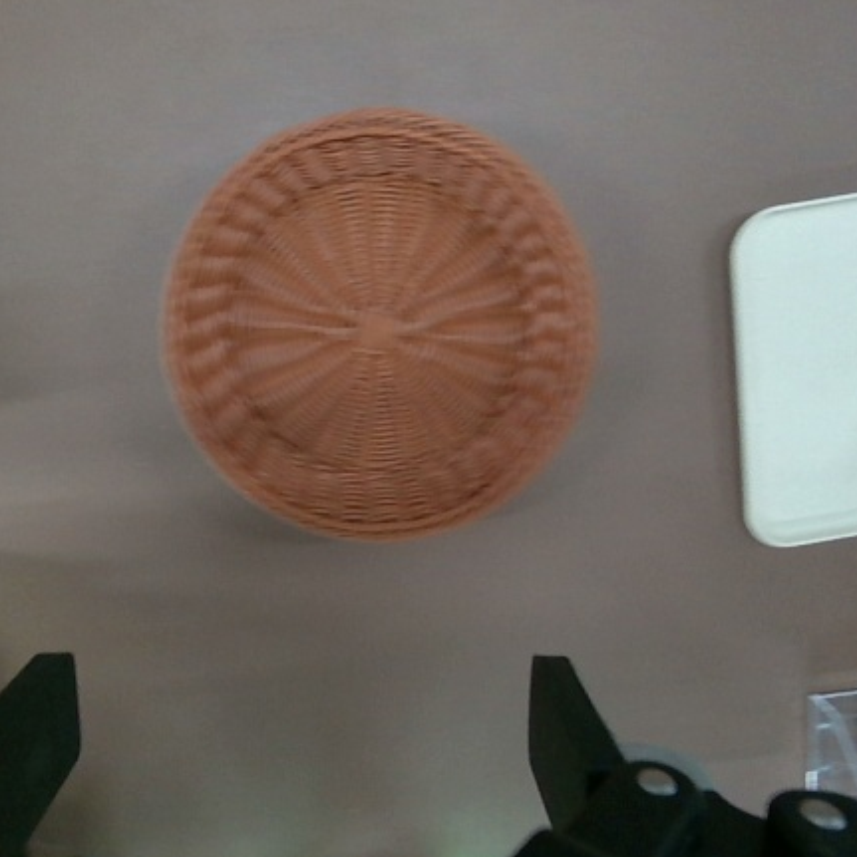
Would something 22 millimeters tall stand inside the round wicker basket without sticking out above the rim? Yes
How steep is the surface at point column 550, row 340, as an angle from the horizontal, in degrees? 56
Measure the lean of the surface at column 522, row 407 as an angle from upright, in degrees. 41
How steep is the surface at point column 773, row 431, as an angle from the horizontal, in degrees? 1
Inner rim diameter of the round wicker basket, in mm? 275
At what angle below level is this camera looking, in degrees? 75
